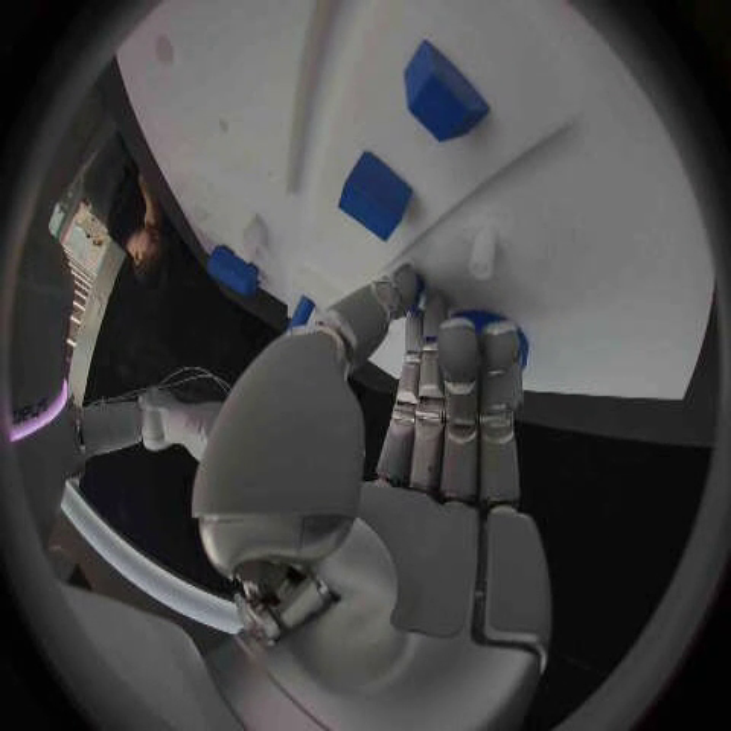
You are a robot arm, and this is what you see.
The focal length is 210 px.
From the camera's viewpoint, is the short white peg at (483, 252) closer in than the spot at pixel (293, 288)?
Yep
Determine the distance from the spot at pixel (248, 213) to the short white peg at (483, 252).
0.16 meters
The spot at pixel (478, 255) closer than 0.04 meters to the lens?
Nope
Give me the range from the camera to the spot at pixel (248, 188).
0.10 meters
